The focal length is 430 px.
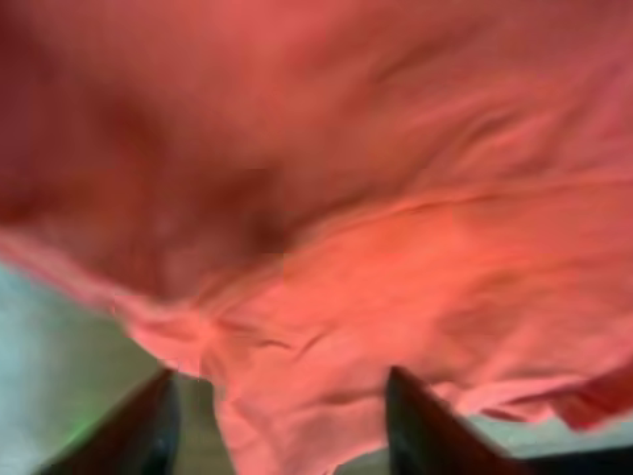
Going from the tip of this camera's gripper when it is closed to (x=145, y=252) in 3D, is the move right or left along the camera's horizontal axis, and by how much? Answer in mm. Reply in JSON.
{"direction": "left", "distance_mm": 35}

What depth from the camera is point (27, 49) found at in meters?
0.072

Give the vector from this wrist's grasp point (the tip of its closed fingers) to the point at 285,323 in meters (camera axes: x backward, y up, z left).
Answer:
(-0.034, 0.008, 0.001)

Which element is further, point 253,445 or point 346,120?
point 253,445

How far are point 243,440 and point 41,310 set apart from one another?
93 millimetres

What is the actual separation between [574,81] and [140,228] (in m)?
0.105

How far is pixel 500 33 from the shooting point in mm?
89

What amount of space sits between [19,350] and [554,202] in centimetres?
15.9

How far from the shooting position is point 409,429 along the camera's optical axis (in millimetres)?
74

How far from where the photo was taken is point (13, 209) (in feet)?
0.291

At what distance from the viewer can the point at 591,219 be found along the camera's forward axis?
13.0cm

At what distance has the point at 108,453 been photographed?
2.29 inches

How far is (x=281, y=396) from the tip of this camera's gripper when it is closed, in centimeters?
6.3

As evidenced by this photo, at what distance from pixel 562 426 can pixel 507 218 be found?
176 mm

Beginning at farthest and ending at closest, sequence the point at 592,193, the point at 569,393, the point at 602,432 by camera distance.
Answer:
the point at 602,432
the point at 569,393
the point at 592,193

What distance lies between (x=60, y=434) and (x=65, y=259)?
0.093m

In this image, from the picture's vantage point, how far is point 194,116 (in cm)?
8.6

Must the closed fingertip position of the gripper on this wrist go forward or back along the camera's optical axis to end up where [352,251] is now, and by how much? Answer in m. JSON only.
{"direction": "forward", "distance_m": 0.022}

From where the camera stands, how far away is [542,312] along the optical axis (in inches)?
6.11

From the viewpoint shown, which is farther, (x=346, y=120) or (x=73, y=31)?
(x=346, y=120)

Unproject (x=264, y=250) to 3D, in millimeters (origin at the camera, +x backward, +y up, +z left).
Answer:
(-111, -3, 14)

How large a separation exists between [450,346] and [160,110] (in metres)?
0.127

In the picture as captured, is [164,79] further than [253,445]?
No

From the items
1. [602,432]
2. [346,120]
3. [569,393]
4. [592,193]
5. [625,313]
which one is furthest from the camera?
[602,432]

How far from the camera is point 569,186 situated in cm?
11.9

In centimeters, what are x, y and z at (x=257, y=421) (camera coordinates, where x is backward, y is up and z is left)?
(-16.0, -6.9, 2.2)

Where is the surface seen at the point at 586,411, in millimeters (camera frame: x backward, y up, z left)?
(-187, -73, -113)
